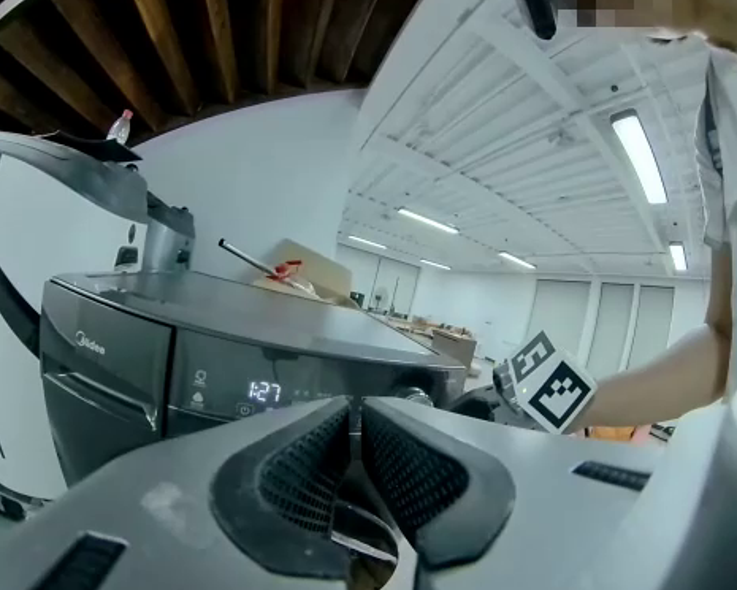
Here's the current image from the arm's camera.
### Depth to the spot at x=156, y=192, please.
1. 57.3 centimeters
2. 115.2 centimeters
2. 115.2 centimeters

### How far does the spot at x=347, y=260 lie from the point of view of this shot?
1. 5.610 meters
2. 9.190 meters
1. 5.610 meters

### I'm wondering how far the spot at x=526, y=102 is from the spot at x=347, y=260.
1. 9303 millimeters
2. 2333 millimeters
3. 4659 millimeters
3. 4659 millimeters

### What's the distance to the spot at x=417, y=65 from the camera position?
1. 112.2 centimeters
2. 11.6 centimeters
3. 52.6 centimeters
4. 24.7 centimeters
1. 112.2 centimeters

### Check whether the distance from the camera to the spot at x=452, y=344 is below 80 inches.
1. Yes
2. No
2. No

